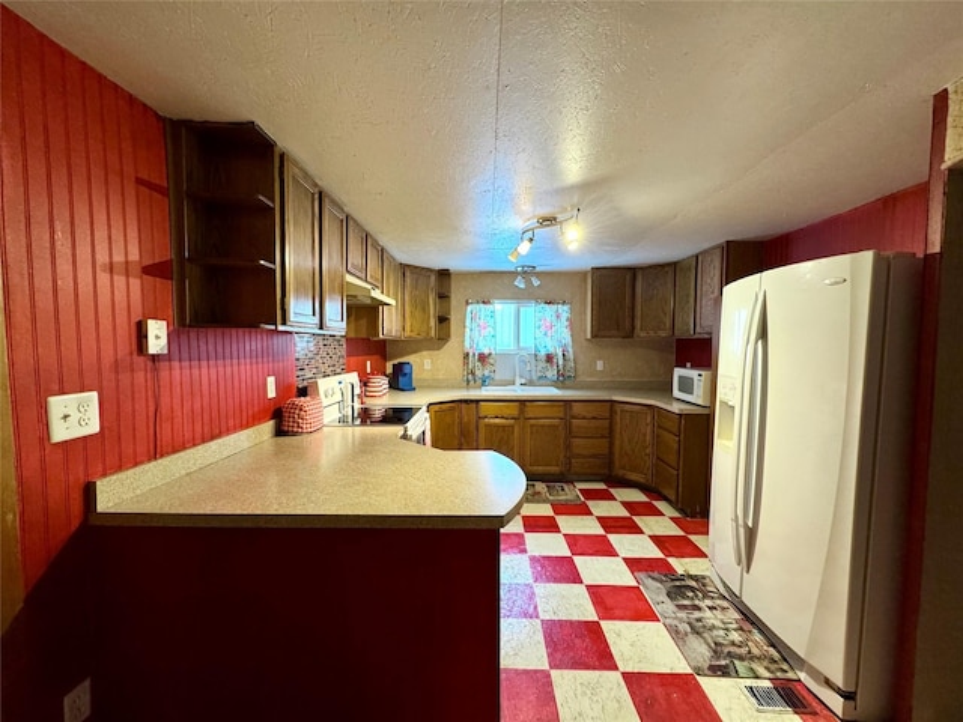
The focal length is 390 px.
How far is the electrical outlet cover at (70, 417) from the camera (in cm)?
102.6
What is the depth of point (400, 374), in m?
3.90
